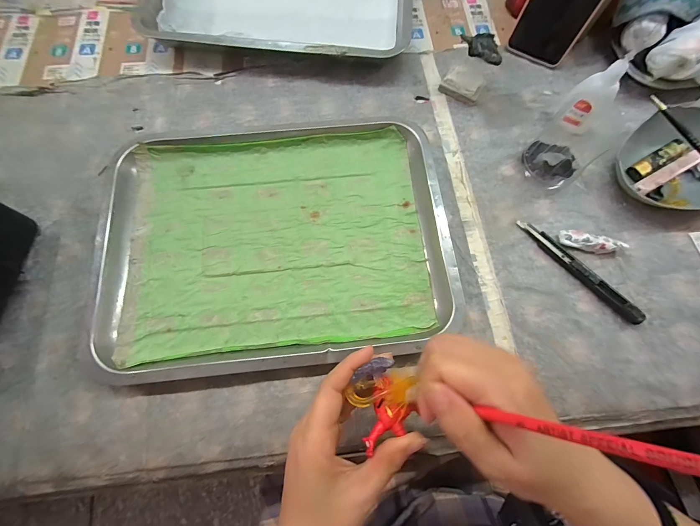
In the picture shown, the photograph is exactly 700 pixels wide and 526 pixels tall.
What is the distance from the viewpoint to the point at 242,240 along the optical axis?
1.049 feet

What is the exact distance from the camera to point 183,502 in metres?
0.842

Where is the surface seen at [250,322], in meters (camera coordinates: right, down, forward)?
(-0.099, 0.059, 0.294)

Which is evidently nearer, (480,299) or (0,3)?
(480,299)

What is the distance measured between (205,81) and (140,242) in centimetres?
22.5

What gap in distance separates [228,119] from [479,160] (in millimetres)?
312

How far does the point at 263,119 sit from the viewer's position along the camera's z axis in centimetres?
37.0

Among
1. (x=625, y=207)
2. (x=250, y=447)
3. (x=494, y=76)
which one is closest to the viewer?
(x=250, y=447)

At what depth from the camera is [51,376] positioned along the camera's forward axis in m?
0.273

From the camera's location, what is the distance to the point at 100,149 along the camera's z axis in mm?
351

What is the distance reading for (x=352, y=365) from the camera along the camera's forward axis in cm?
20.5

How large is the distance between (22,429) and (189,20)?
19.88 inches

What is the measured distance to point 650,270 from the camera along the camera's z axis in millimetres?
317

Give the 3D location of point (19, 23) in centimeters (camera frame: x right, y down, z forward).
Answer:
(-45.6, -33.0, 41.0)

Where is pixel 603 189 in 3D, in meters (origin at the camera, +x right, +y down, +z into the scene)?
(0.293, -0.085, 0.344)

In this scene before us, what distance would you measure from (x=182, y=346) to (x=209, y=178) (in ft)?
0.608

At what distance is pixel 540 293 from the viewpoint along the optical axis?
0.305 m

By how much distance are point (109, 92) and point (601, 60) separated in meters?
0.648

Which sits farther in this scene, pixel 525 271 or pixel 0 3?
pixel 0 3

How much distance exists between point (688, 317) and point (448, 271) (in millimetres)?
249

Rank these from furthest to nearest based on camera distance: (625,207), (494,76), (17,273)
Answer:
1. (494,76)
2. (625,207)
3. (17,273)

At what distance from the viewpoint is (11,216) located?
11.44 inches

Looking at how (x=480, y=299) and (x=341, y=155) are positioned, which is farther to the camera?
(x=341, y=155)
